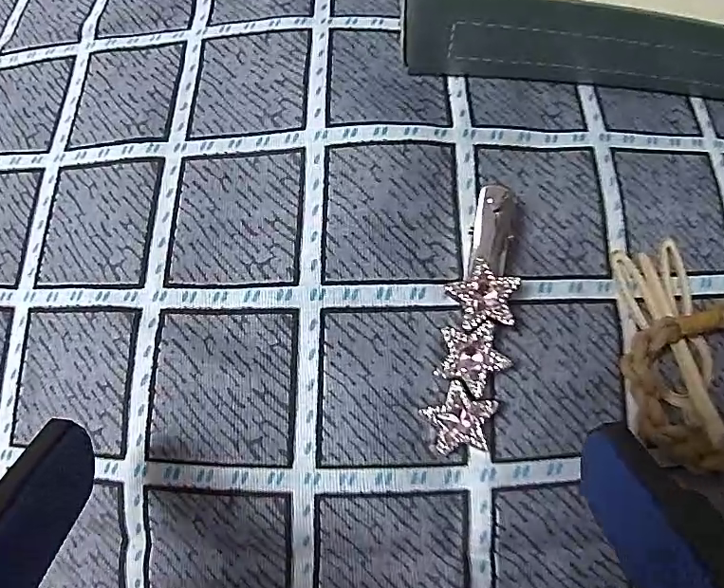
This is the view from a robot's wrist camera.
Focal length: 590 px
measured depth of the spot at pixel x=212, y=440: 5 inches.
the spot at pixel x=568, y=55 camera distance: 6 inches.
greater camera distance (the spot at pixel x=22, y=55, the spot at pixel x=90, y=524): The spot at pixel x=22, y=55.
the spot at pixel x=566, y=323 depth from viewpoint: 5 inches.
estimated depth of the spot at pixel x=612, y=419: 5 inches.
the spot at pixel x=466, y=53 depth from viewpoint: 6 inches.
